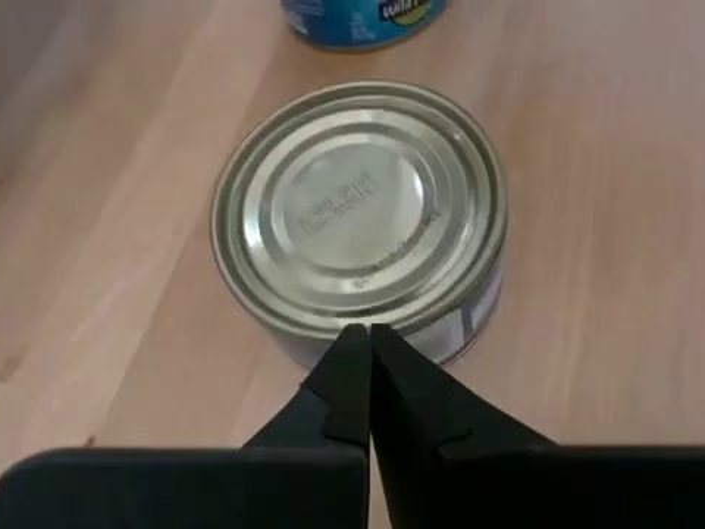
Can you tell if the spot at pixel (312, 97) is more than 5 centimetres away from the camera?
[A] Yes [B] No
A
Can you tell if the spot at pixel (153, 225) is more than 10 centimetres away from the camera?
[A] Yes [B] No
A
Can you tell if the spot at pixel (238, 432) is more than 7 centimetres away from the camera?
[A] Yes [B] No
A
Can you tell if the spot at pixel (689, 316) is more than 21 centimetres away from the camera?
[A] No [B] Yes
A
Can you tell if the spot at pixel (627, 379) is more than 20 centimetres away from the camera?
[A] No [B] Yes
A
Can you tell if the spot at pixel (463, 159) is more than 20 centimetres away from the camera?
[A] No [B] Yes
A
